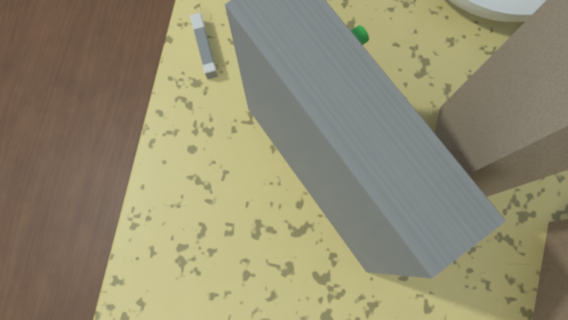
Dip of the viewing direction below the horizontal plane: 76°
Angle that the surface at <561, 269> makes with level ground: 90°
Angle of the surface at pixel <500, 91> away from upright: 0°
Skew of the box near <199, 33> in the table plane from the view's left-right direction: 74°
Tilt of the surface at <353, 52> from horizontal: 0°
